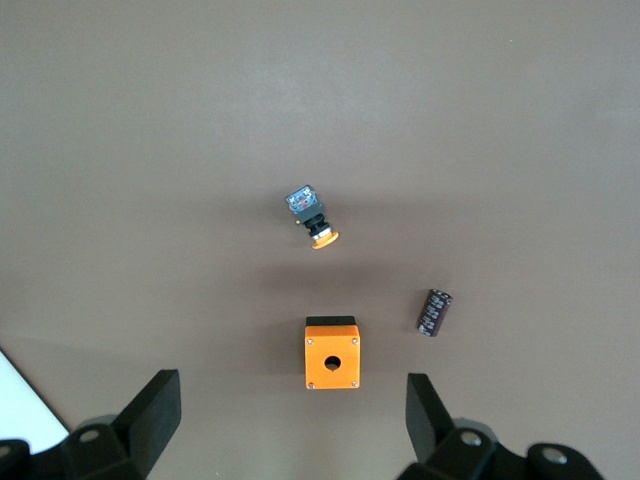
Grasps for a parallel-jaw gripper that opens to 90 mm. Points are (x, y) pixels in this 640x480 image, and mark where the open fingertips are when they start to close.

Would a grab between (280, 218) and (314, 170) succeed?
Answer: Yes

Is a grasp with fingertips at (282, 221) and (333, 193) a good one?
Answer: Yes

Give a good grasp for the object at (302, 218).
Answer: [[295, 225], [330, 204]]

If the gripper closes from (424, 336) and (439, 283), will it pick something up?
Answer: Yes

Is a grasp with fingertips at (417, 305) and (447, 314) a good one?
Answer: Yes

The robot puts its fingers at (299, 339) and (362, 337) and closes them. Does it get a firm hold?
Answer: Yes

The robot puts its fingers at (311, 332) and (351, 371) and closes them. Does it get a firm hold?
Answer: No

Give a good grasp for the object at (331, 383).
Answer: [[299, 351], [363, 350]]

